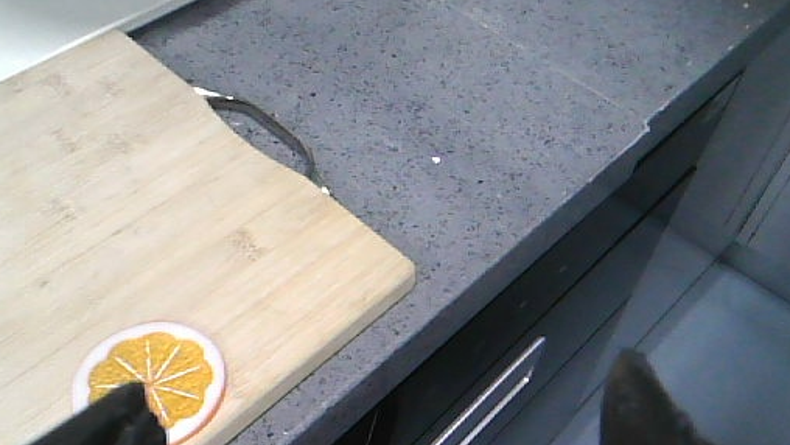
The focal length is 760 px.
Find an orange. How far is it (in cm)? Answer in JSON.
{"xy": [178, 364], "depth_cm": 31.7}
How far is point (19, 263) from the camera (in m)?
0.347
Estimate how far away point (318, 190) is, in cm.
37.2
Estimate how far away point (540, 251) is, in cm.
40.9
